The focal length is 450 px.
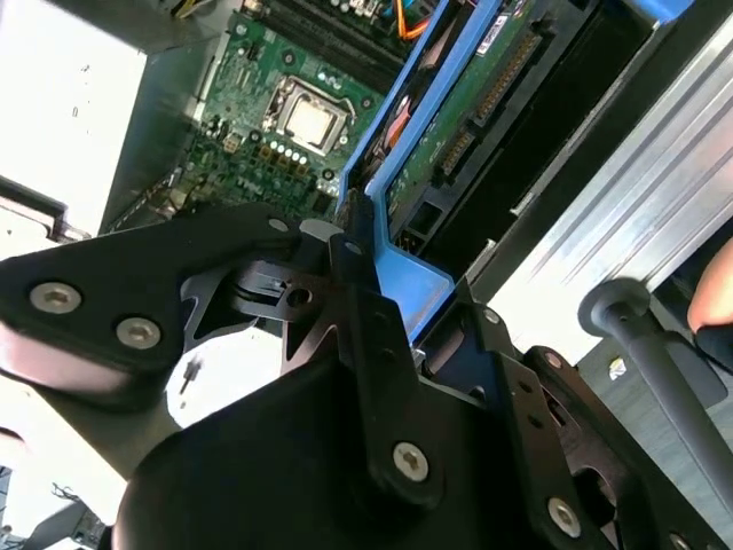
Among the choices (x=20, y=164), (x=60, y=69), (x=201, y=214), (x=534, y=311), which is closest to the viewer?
(x=201, y=214)

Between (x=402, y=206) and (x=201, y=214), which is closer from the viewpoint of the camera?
(x=201, y=214)

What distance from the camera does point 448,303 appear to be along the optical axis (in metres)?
0.134

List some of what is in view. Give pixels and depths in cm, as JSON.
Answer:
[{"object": "blue bracket", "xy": [403, 281], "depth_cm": 13.1}]

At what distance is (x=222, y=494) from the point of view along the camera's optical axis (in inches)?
2.17

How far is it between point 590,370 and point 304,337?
184.0 centimetres

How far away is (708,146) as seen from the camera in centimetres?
43.3

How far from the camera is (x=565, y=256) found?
0.496 m

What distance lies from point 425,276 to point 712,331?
2.104 feet

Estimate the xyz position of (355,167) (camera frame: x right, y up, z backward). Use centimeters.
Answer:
(-0.5, 5.1, -22.0)

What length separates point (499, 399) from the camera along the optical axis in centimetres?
9.0

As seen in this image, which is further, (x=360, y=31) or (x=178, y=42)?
(x=360, y=31)

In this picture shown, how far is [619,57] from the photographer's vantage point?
0.359 feet

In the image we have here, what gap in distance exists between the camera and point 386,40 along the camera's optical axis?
0.363 meters

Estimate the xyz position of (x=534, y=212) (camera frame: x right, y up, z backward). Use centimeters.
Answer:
(10.6, 3.7, -28.3)

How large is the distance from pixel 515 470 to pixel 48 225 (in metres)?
0.325

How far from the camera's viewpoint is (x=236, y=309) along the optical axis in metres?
0.104

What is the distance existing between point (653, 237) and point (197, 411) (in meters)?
0.605
